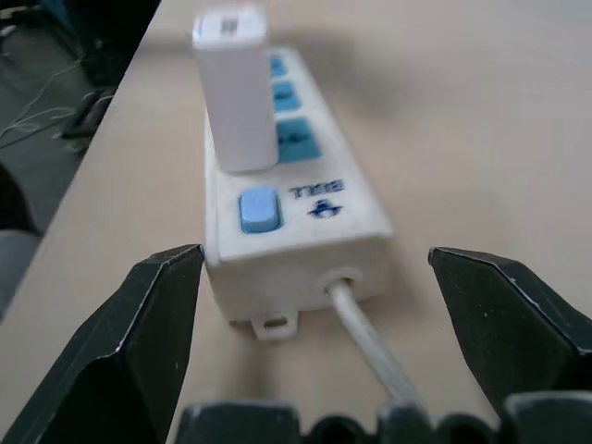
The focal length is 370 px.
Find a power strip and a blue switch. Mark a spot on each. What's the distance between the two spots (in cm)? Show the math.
Power strip: at (299, 226), depth ≈ 10.7 cm
Blue switch: at (257, 203), depth ≈ 11.1 cm
Difference across the image ≈ 1.4 cm
Depth difference = 11.1 - 10.7 = 0.4 cm
Total distance = √(difference across the image² + depth difference²) = √(1.4² + 0.4²) = 1.5 cm
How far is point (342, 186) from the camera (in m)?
0.12
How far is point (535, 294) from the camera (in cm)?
6.7
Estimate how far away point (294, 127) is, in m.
0.15
